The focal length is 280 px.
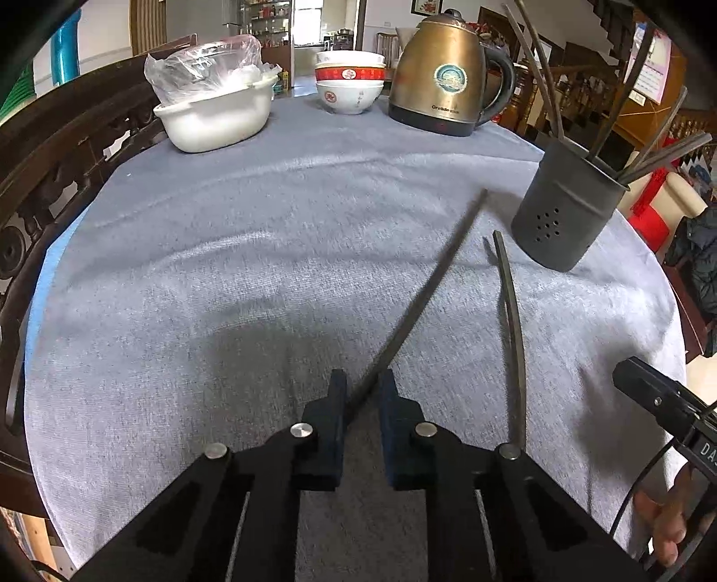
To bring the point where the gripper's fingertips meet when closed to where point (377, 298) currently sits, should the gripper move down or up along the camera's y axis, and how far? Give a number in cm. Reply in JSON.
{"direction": "up", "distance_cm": 4.0}

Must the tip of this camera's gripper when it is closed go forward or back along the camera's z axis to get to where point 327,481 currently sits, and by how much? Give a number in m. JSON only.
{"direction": "back", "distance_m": 0.066}

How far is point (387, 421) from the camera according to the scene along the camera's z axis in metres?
0.085

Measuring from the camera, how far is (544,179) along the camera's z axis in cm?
15.8

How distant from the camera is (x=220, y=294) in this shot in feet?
0.500

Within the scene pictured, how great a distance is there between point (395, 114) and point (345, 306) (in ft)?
1.279

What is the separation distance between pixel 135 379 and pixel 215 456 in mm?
101

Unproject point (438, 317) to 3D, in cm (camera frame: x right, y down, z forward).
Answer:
(4.7, 0.6, 15.5)

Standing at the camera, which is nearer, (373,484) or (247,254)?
(373,484)

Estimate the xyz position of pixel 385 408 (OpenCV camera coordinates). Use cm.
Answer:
(1.0, 3.6, 9.3)

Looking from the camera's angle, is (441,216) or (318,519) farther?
(441,216)

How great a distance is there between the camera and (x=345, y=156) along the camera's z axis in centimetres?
26.6

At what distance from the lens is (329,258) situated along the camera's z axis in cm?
17.5

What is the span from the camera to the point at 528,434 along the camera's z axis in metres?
0.116

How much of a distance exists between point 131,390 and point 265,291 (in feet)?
0.337

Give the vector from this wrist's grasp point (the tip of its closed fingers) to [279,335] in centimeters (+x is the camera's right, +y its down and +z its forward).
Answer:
(-4.1, -2.0, 1.0)

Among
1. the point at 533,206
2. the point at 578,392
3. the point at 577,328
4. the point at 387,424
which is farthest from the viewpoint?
the point at 533,206

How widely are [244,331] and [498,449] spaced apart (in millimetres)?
131

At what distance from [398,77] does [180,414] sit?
1.620ft

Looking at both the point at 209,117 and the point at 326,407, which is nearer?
the point at 326,407

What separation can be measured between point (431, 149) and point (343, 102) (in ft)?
0.575

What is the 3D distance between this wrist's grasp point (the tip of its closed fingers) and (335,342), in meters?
0.023

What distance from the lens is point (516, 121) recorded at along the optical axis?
213.0cm

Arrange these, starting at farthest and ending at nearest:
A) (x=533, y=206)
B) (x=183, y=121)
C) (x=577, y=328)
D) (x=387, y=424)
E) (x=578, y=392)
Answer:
(x=183, y=121) > (x=533, y=206) > (x=577, y=328) > (x=578, y=392) > (x=387, y=424)

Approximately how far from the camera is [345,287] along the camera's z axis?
16.2 centimetres

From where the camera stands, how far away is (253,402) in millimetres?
119

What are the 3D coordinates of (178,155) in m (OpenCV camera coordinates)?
(-0.250, -0.212, 0.278)
